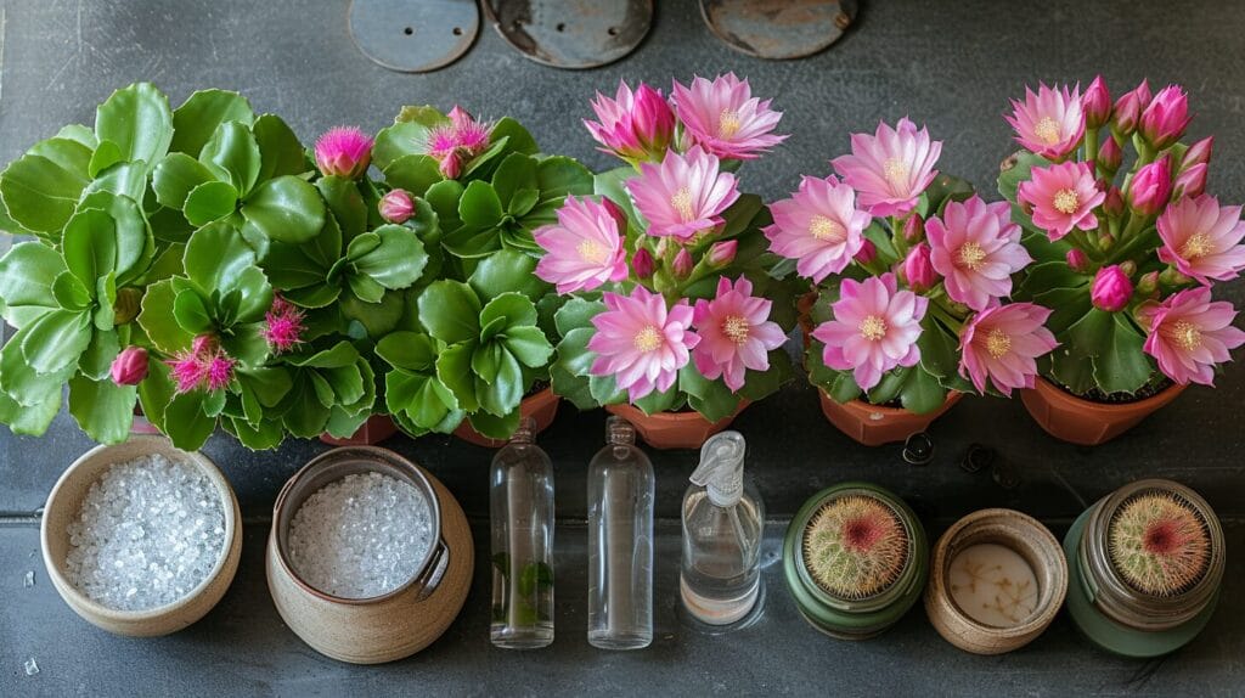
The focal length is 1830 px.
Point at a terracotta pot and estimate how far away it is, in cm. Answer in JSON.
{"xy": [1088, 414], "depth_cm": 115.6}
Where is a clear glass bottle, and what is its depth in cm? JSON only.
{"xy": [620, 541], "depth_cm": 117.9}
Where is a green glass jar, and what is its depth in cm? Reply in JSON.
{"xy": [1144, 569], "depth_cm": 110.3}
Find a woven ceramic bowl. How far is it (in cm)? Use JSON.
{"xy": [69, 508], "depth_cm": 115.3}
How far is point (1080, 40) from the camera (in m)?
1.33
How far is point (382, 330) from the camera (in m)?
1.08
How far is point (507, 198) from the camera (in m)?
1.10
